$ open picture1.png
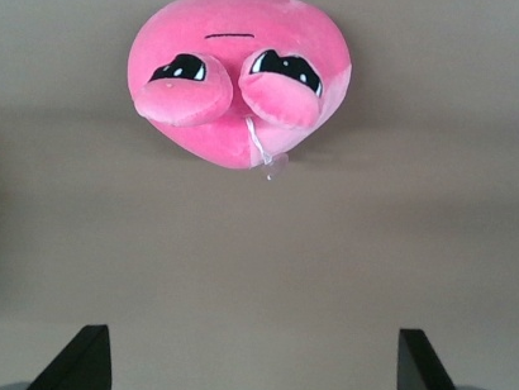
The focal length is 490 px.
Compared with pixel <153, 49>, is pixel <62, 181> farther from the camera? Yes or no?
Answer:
Yes.
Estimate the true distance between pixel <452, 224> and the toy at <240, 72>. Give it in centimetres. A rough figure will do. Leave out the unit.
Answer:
32
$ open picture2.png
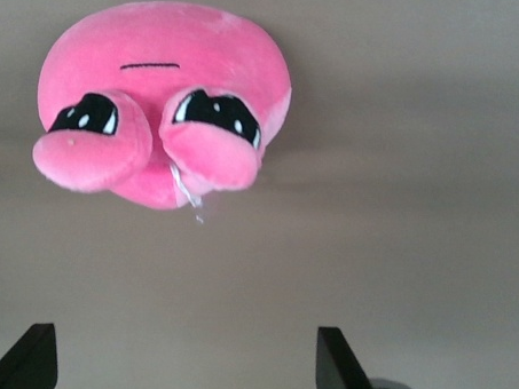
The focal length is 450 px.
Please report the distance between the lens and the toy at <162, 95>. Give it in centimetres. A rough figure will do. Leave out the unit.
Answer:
25
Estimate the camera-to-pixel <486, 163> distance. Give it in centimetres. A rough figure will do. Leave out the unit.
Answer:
44
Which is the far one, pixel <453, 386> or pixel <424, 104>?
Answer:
pixel <453, 386>
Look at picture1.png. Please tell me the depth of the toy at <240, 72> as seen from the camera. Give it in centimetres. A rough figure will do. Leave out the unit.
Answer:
33
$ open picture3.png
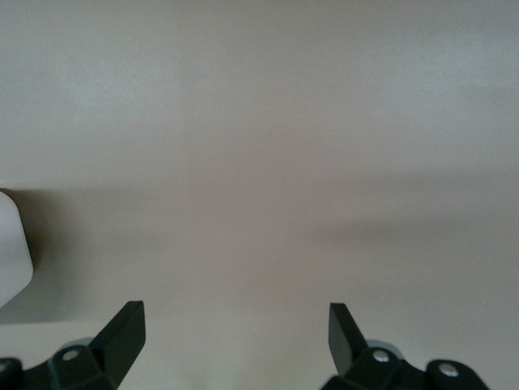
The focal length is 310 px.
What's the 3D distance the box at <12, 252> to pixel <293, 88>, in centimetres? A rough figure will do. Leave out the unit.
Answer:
54
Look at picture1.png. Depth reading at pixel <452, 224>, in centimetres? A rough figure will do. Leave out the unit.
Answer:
52
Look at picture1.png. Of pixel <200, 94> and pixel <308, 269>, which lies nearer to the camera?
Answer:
pixel <200, 94>
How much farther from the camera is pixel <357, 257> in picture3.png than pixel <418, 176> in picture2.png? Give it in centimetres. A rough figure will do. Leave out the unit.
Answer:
13
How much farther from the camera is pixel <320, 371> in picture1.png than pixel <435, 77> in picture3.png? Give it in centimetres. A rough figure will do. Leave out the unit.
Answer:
11
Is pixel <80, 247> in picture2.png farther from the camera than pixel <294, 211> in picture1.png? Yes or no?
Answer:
No.
